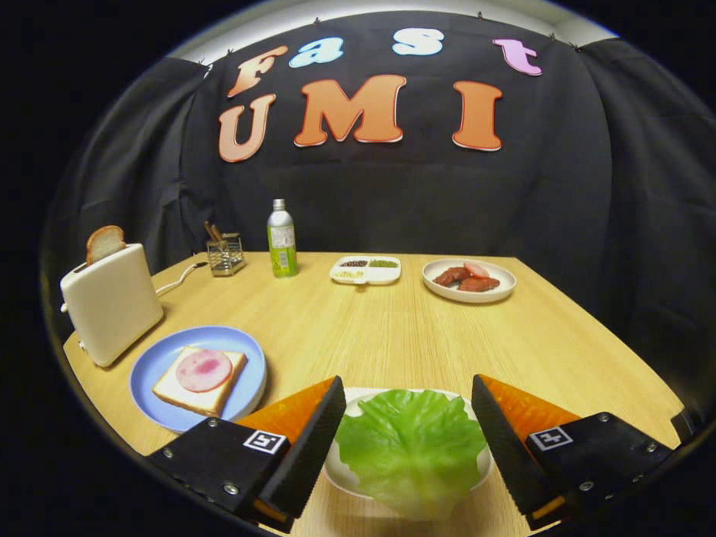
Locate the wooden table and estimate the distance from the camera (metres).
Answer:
(386, 330), 0.361 metres

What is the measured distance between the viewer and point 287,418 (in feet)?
0.309

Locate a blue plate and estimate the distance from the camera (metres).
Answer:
(248, 376), 0.253 metres

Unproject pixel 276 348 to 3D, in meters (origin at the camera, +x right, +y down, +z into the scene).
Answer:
(-0.117, 0.124, 0.323)

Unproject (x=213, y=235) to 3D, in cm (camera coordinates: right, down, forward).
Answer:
(-36.5, -9.5, 54.8)

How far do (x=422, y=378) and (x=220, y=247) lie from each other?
0.584 metres

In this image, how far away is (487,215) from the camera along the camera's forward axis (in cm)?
69.2

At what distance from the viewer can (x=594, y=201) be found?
1.672ft

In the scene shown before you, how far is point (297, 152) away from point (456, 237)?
0.632m

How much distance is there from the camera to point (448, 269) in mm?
534

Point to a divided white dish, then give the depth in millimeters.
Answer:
(365, 270), 582 millimeters

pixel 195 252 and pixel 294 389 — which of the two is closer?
pixel 294 389

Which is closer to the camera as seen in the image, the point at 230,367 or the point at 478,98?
the point at 230,367

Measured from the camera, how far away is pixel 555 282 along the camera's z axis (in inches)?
25.69

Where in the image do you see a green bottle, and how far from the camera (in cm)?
[283,240], 56.1 cm

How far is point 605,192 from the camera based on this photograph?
478 mm

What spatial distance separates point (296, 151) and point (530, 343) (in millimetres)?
891

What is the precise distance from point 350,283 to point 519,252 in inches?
22.59

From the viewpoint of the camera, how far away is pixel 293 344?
0.335 meters

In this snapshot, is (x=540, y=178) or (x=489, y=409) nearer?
(x=489, y=409)

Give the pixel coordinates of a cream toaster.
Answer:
(111, 303)

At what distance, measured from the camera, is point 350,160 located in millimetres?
736

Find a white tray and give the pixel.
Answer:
[344, 477]
